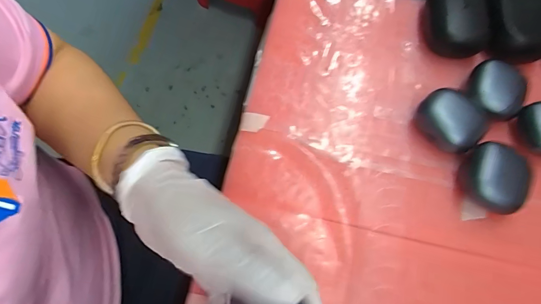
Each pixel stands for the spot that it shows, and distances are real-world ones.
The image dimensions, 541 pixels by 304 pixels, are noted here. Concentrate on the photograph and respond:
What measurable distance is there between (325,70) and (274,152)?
4.02 inches

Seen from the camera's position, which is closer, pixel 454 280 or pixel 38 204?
pixel 38 204

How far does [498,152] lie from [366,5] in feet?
0.66

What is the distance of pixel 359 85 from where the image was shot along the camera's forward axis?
1.090 feet

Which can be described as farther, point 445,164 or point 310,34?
point 310,34

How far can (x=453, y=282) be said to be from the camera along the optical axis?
0.27 metres

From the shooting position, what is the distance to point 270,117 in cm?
31.8

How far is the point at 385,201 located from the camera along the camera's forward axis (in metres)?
0.29

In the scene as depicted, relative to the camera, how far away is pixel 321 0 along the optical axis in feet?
1.22

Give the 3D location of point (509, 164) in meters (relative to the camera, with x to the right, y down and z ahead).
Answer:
(0.191, 0.010, 0.273)

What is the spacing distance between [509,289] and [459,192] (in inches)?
3.19

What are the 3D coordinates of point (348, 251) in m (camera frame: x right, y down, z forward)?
(0.062, 0.080, 0.273)

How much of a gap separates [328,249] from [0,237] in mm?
221

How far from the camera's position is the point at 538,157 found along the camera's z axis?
0.30 m

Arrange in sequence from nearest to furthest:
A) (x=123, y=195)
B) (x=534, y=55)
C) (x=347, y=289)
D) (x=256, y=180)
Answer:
(x=123, y=195), (x=347, y=289), (x=256, y=180), (x=534, y=55)

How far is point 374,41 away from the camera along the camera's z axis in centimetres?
35.2

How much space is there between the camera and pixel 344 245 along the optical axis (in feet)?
0.90

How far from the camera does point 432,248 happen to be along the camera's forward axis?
0.28 m

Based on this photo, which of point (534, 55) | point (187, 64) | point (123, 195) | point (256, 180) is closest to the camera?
point (123, 195)

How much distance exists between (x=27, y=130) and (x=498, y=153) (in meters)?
0.36

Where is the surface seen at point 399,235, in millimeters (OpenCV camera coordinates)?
(106, 68, 280)

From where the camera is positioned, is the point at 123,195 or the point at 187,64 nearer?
the point at 123,195

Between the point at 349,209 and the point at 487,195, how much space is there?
11.0cm
